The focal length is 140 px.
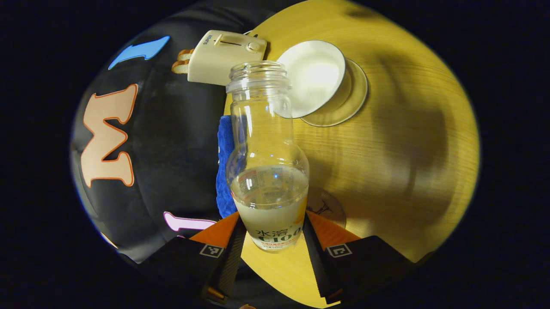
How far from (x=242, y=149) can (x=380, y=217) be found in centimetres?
13.7

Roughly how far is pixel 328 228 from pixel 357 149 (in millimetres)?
85

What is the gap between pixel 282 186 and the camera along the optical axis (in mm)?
78

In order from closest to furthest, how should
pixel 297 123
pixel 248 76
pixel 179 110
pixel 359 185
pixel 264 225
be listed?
pixel 248 76 → pixel 264 225 → pixel 359 185 → pixel 297 123 → pixel 179 110

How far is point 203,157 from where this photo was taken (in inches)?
16.49

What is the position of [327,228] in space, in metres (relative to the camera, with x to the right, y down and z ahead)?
(0.043, 0.066, 0.092)

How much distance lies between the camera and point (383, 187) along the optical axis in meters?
0.09

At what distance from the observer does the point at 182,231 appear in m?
0.37

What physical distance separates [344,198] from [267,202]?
9.0 cm

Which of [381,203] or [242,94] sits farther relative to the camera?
[381,203]

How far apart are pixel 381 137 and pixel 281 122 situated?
9.1 cm

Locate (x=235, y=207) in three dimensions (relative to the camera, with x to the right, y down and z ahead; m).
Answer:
(-0.091, 0.135, 0.288)

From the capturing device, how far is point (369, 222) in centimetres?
9.6

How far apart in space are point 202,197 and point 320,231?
1.535ft

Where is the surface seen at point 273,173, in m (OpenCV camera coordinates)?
(-0.001, 0.011, 0.077)

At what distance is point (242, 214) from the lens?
3.61 inches

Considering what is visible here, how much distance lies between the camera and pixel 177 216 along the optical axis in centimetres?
35.6

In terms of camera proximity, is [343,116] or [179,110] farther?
[179,110]

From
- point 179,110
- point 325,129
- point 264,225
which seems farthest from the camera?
point 179,110

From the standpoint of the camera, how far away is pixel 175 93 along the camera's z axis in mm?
303

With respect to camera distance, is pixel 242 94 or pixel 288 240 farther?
pixel 288 240

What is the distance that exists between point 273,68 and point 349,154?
108 mm

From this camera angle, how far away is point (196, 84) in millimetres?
340
